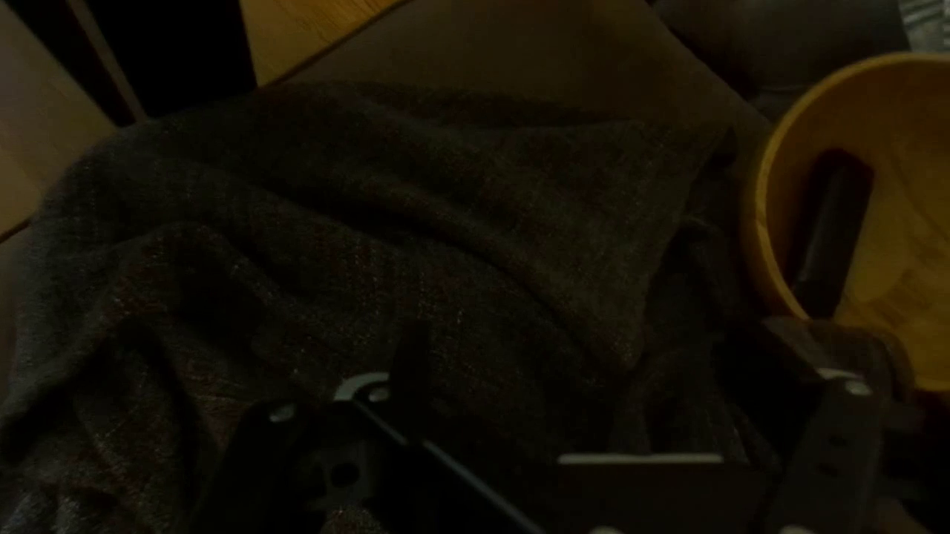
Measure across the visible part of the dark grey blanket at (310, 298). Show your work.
True size ≈ 53.3 cm
Endpoints: (19, 334), (730, 248)
Size in the image = √((730 - 19)² + (334 - 248)²) = 716 px
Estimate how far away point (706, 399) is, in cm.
37.8
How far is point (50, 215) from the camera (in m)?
0.391
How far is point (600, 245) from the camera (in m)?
0.435
